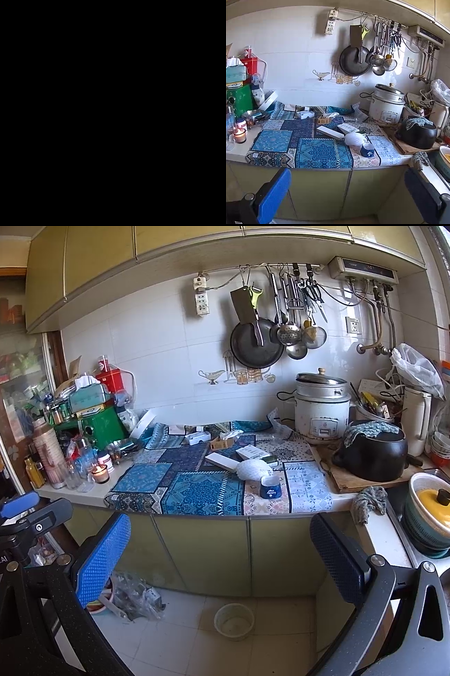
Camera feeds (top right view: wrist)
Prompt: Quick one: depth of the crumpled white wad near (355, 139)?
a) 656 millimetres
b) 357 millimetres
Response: a

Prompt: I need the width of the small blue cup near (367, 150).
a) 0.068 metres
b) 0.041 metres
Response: a

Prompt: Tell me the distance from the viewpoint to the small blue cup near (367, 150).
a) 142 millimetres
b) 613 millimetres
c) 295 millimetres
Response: b

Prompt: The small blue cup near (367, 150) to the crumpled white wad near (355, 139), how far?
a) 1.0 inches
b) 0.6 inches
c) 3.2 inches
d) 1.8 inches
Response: c

